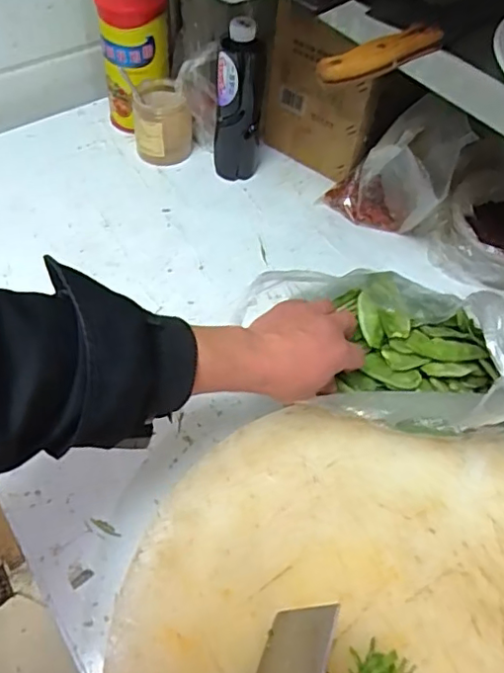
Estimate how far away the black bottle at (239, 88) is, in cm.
77.6
